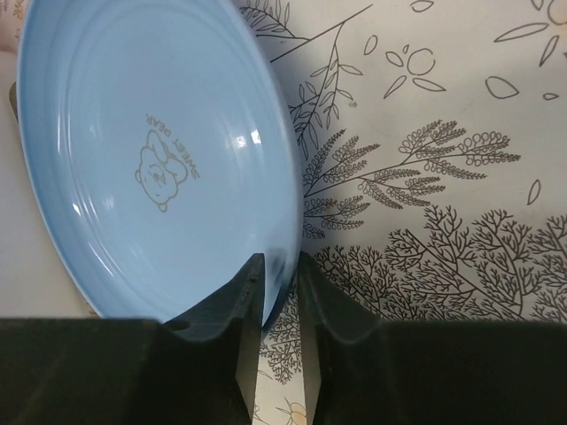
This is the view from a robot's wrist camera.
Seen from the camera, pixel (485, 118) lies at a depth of 10.2 centimetres.
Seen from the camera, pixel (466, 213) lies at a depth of 11.2 centimetres.
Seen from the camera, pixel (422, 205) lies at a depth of 11.9 centimetres.
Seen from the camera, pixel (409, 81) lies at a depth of 11.1 centimetres.
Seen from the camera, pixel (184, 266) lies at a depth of 18.5 centimetres.
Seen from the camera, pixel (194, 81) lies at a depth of 14.7 centimetres.
